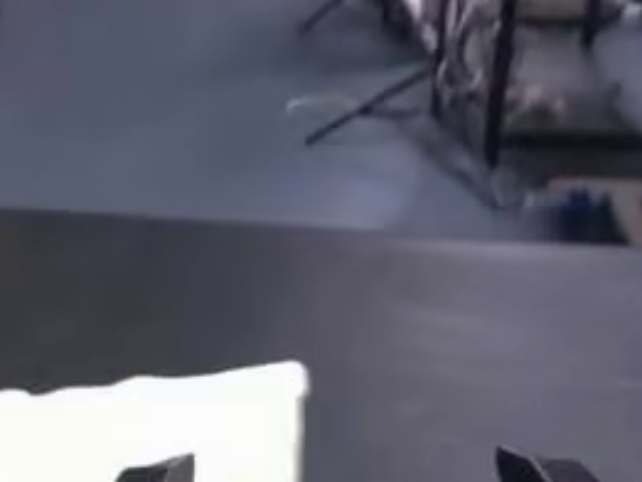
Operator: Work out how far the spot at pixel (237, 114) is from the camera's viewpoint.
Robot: about 2.56 metres
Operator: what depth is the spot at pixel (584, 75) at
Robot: about 2.81 metres
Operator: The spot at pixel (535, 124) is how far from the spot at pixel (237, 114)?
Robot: about 0.91 metres
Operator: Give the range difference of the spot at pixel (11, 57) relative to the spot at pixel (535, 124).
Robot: about 0.60 metres
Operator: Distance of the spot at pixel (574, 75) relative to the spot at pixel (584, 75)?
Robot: about 0.03 metres
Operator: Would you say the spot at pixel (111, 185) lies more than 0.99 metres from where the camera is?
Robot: yes
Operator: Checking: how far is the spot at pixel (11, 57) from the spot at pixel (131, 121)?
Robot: about 0.80 metres
